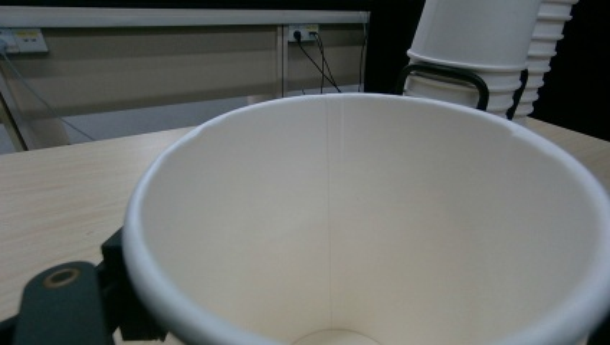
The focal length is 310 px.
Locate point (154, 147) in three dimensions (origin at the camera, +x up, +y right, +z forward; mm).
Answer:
(32, -190, 394)

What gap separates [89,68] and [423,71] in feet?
4.946

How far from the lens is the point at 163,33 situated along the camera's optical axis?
4.481ft

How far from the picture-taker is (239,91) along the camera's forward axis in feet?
5.410

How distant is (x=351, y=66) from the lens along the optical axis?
1.828 meters

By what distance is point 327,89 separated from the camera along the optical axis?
1833mm

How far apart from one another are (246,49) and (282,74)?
23.1cm

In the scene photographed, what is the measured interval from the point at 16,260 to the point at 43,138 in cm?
149.0

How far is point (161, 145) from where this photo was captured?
0.397m

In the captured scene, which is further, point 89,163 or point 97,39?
point 97,39

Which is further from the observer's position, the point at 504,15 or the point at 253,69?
the point at 253,69

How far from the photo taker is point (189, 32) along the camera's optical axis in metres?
1.409

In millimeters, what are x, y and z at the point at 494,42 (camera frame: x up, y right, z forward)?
(89, 129, 211)

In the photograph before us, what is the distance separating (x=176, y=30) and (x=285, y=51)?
0.536 meters

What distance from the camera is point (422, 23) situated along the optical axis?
0.240 m

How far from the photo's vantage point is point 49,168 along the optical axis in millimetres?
341

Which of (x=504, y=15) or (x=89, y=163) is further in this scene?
(x=89, y=163)

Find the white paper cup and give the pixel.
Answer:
(373, 230)
